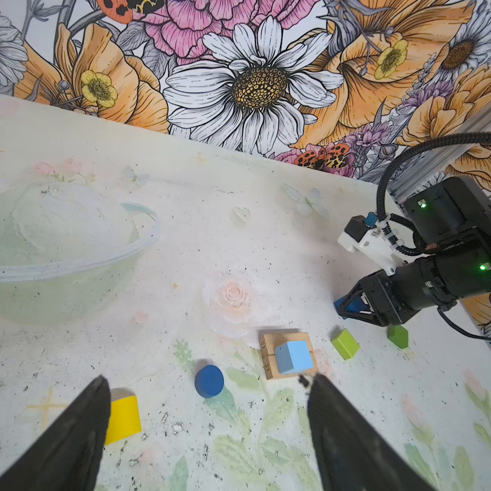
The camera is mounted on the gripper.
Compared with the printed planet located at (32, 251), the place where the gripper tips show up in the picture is lower.
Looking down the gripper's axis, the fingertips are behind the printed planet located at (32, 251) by 8.9 in.
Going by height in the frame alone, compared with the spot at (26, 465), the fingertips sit higher.
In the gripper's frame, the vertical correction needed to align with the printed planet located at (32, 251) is 2.9 in down.
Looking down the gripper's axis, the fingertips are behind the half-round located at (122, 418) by 3.9 in.
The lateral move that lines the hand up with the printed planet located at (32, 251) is 8.2 in left.
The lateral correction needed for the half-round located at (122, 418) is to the left.
